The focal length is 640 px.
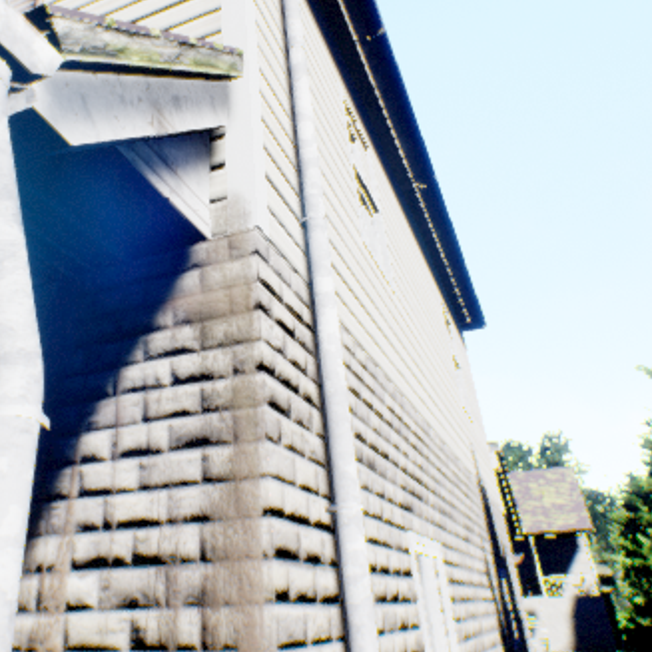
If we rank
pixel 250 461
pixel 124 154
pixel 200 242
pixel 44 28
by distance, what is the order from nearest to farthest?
pixel 44 28 → pixel 124 154 → pixel 250 461 → pixel 200 242

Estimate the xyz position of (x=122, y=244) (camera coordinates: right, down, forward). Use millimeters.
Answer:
(-839, -335, 2509)

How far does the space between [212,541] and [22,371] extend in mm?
1145

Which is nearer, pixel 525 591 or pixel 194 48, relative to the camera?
pixel 194 48

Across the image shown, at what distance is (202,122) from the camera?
7.93 ft

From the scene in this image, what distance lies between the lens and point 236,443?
2.23 meters

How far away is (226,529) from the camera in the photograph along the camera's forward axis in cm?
215

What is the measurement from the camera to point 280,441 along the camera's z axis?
2315 millimetres

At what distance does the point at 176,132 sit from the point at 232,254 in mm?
538

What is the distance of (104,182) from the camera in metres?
2.10

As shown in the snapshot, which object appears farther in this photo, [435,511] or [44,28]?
[435,511]

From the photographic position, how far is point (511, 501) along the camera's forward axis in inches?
487

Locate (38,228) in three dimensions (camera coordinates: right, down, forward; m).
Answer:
(-1.12, -0.38, 2.33)

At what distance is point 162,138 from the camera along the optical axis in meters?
2.27

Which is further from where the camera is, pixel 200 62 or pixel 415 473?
pixel 415 473

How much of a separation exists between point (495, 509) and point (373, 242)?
6.09 metres

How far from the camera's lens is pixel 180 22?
3.09m

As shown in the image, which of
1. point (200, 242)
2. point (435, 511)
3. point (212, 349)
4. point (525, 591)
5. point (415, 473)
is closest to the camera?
point (212, 349)

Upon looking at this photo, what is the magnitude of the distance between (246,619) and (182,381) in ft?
2.57

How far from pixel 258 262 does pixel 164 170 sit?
50 cm

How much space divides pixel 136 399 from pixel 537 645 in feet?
151

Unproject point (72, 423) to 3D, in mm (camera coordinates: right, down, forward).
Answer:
(-995, 376, 2456)

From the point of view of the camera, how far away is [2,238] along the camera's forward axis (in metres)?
1.18
